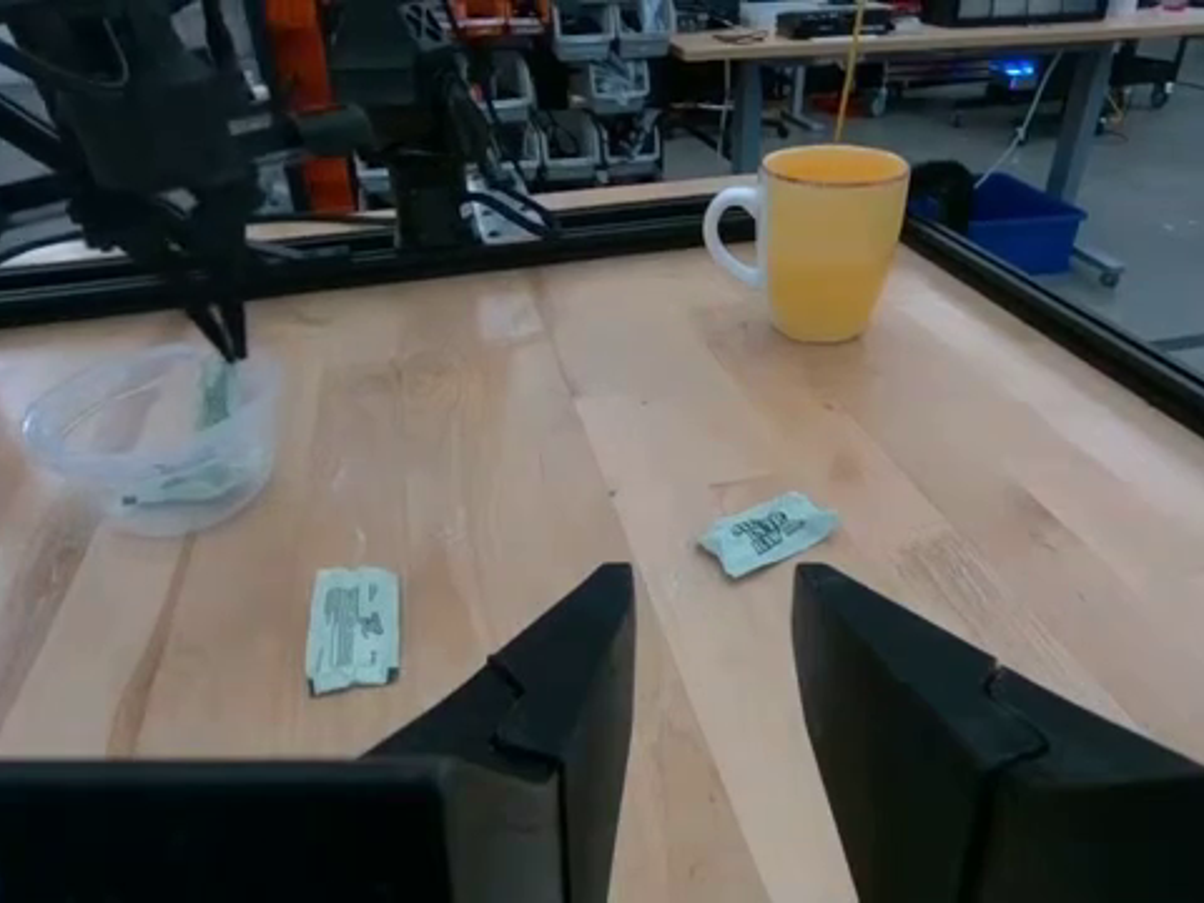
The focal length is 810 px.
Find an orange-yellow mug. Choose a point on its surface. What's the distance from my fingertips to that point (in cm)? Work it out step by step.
Where the fingertips would meet: at (709, 594), depth ≈ 10.9 cm
Orange-yellow mug: at (823, 204), depth ≈ 44.0 cm
Ahead = object depth - fingertip depth = 44.0 - 10.9 = 33.1 cm
Right of the fingertips ≈ 9.5 cm
Down from the fingertips ≈ -15.5 cm
Straight-line distance = √(ahead² + right² + down²) = √(33.1² + 9.5² + (-15.5)²) = 37.8 cm
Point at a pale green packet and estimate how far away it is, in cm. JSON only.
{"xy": [786, 525], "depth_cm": 35.0}
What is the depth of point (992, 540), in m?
0.342
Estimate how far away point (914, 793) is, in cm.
7.0
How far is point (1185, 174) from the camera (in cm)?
341.2
